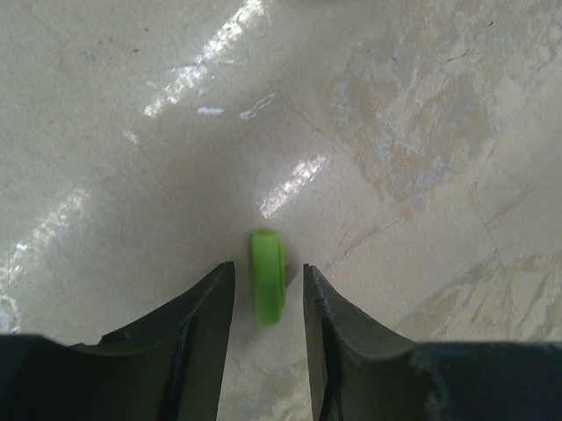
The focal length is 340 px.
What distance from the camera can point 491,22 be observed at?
16.0 centimetres

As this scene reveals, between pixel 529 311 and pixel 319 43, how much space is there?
0.206 meters

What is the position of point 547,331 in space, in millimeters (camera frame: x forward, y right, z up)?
(223, 172, -78)

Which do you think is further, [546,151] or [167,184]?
[546,151]

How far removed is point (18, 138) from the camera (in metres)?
0.118

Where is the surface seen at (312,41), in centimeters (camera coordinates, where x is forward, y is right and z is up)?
(13.9, 1.0, 7.0)

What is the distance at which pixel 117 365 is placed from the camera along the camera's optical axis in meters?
0.047

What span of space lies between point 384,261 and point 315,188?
0.055 m

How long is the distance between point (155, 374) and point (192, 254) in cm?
8.6

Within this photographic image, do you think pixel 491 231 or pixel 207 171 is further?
pixel 491 231

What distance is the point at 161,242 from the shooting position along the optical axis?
14.0cm

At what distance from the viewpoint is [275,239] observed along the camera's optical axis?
0.140 meters

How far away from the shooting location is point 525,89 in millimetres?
174

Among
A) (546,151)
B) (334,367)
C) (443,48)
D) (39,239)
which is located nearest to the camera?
(334,367)

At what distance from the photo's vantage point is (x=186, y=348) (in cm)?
7.8

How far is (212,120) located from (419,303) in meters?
0.143

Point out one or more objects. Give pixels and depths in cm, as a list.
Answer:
- green cap (268,289): 14.5 cm

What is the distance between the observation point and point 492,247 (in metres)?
0.192
